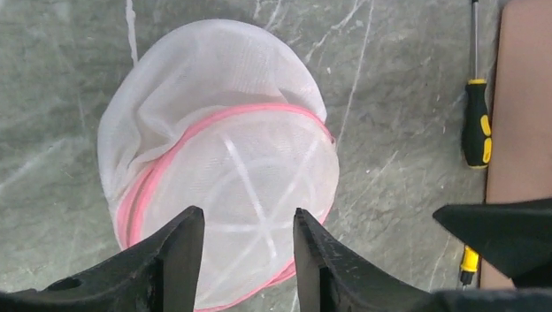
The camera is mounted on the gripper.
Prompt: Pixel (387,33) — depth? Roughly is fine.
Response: ~14 inches.

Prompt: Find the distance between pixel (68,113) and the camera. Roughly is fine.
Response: ~9 inches.

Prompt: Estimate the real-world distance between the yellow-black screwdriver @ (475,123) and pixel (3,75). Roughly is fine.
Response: ~18 inches.

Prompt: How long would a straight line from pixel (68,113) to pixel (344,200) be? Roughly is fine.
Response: ~10 inches.

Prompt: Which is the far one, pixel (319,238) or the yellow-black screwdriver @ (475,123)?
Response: The yellow-black screwdriver @ (475,123).

